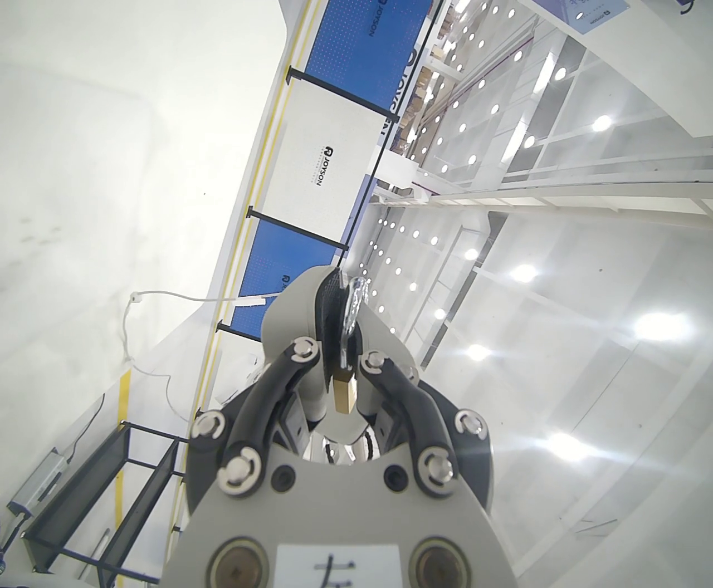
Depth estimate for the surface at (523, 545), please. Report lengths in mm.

6132 mm.

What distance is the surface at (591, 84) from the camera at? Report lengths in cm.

579.0 cm.

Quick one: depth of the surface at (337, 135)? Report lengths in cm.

269.2 cm.

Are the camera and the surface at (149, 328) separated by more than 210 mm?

Yes.

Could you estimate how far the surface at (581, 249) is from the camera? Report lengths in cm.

607.9 cm.

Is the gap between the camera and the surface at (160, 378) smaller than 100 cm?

No.

